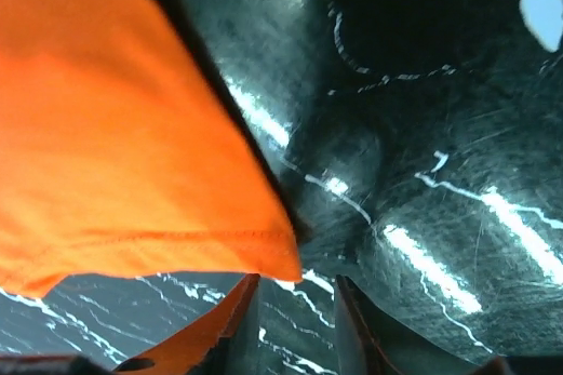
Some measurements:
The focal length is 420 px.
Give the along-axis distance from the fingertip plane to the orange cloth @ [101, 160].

1.7 cm.

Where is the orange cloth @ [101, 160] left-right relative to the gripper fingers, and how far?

5.9 cm left.

